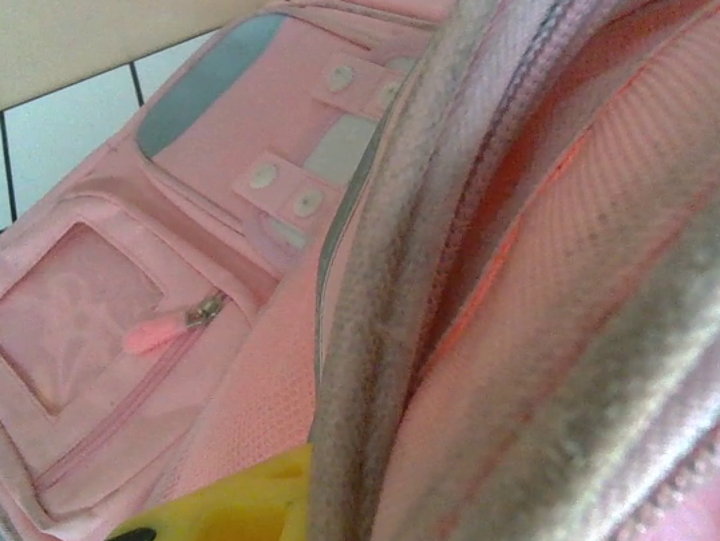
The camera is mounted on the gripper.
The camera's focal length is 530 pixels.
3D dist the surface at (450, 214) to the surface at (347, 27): 27.9 centimeters
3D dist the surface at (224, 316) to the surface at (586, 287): 20.7 centimeters
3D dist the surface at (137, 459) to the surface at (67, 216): 13.0 centimeters
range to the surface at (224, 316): 24.1 centimeters
